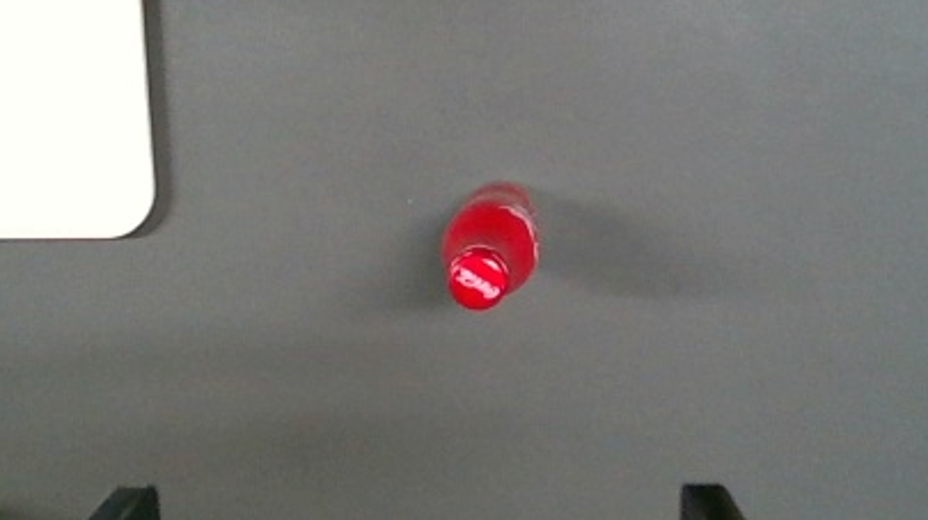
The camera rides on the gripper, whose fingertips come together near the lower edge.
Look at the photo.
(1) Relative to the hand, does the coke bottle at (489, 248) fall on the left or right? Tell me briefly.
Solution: The coke bottle at (489, 248)? right.
